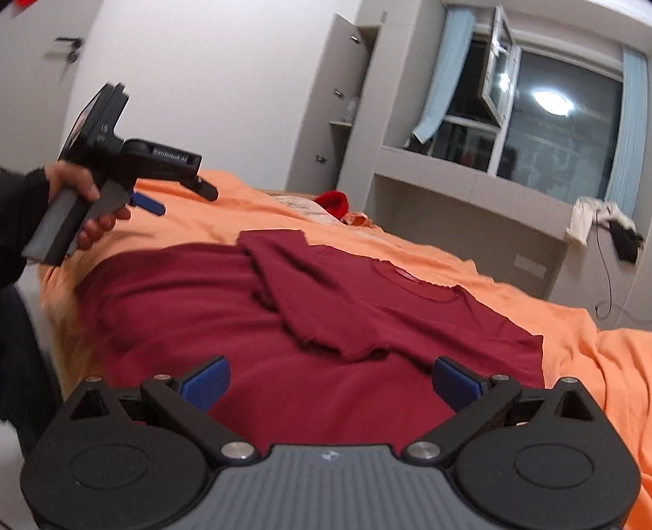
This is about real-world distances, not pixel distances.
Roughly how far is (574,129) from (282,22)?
244.2 centimetres

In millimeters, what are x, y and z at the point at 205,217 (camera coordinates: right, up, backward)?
(-255, 104, -636)

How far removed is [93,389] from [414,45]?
8.653 feet

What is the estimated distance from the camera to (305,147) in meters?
2.340

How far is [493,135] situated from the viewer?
222.9 centimetres

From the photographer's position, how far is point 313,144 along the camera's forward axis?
7.804 feet

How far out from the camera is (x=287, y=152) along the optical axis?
225.2 cm

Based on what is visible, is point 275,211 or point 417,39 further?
point 417,39

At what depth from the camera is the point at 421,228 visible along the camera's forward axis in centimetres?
247.6

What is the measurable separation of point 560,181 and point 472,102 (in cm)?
99.8

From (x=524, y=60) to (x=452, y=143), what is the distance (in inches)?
44.71

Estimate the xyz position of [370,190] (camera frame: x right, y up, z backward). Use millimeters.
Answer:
(313, 531, -2198)

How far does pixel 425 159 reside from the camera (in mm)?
1922

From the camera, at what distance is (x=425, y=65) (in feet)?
6.930

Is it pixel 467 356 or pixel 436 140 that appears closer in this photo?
pixel 467 356

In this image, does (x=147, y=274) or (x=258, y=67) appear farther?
(x=258, y=67)

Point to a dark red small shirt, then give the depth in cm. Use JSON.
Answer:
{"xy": [310, 327], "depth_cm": 29.6}

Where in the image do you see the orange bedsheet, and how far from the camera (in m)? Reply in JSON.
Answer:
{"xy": [584, 327], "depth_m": 0.446}

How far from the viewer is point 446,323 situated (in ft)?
1.364
